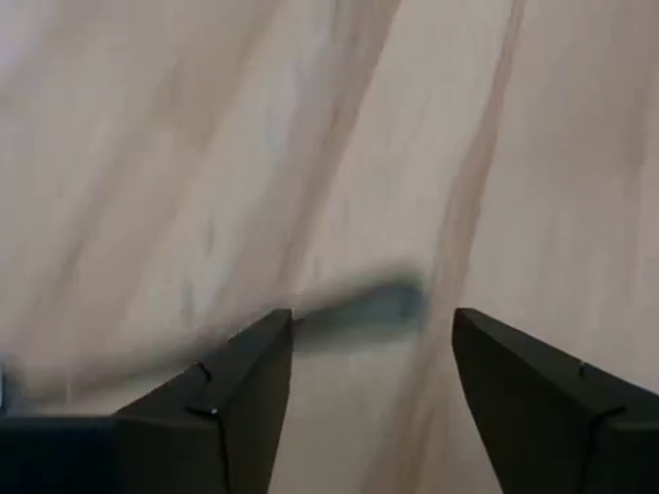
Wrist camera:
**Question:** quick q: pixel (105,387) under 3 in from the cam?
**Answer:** No.

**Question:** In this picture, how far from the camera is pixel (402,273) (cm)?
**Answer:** 12.3 cm.

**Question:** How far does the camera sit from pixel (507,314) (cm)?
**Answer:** 11.7 cm.

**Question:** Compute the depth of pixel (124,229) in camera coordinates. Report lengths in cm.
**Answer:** 13.1 cm.

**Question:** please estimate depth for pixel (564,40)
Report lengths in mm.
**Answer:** 149 mm.

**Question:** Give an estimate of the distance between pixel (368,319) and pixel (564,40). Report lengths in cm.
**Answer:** 11.7 cm.

